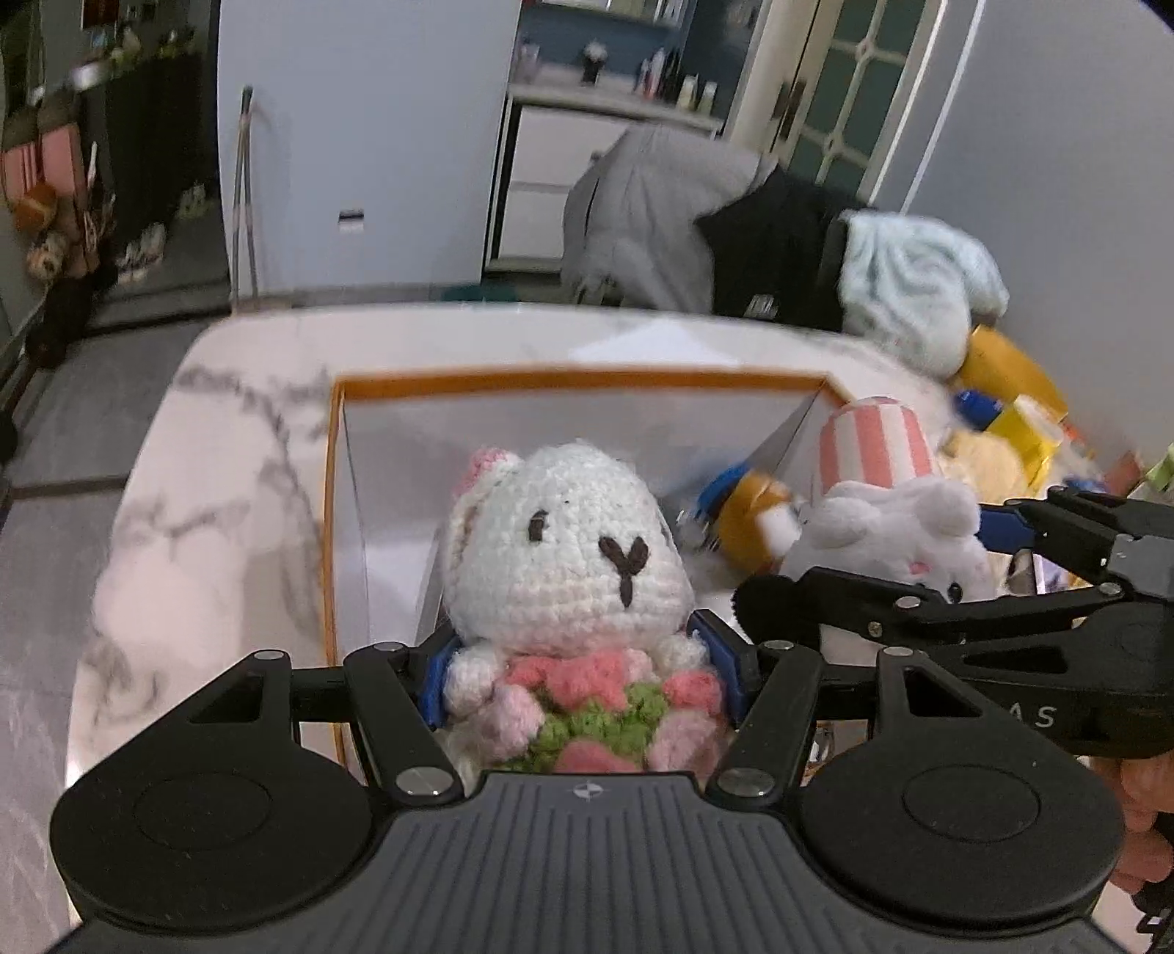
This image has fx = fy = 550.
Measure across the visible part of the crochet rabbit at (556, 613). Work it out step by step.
Real size ~ 5.4 cm
Opposite edges: (450, 617), (690, 610)
Size in pixels = sqrt((690 - 450)**2 + (617 - 610)**2) = 240 px
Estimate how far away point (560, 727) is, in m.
0.098
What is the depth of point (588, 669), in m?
0.105
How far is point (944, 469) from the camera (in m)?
0.373
